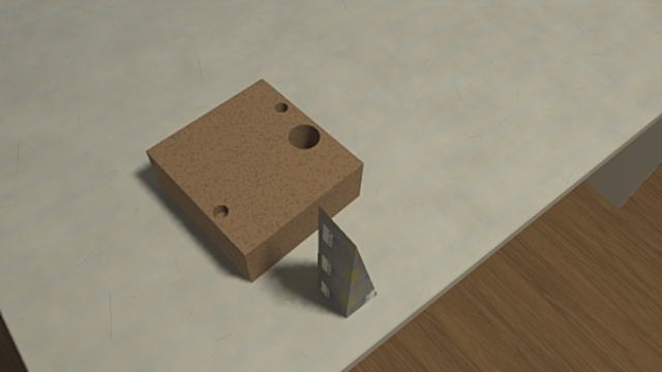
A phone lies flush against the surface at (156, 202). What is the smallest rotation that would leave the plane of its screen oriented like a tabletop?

about 0°

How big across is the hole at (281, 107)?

about 0.016 metres

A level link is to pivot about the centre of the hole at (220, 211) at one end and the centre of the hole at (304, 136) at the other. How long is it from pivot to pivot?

about 0.131 metres

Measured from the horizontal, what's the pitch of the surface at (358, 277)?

about 90°

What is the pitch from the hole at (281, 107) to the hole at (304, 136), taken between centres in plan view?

about 0.052 metres

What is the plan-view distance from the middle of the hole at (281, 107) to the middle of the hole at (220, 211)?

about 0.155 metres

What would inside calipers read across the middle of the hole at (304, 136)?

about 0.037 metres

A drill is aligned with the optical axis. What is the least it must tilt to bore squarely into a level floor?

about 34°

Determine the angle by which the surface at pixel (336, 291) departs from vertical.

about 0°

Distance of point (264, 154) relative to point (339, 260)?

about 0.176 metres

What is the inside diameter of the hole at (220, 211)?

about 0.016 metres

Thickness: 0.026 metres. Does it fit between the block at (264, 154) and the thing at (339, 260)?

yes

